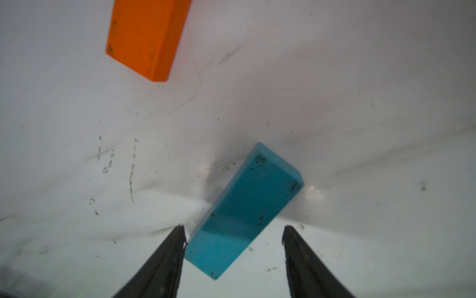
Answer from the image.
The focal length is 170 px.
- For alignment with the teal block seen at 266,182, is a rightward move of the end effector required? (Y/N)
= Y
- Euclidean distance, fingertips → the orange block seen at 147,23 in m? No need to be exact.
= 0.11
- vertical offset, wrist-cam image, gripper line to the teal block seen at 266,182
(in m) No need to be exact. Positive means down.
= -0.03
